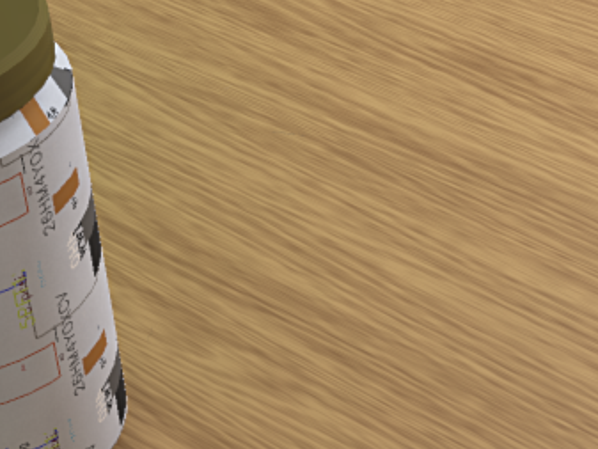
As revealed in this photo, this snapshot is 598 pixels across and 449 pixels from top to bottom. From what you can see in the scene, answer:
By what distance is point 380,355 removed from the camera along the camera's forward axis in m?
0.542

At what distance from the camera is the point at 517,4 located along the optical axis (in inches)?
27.24

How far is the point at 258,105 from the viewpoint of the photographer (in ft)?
2.133

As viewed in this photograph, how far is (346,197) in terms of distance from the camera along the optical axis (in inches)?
23.78

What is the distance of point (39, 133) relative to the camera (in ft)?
1.456
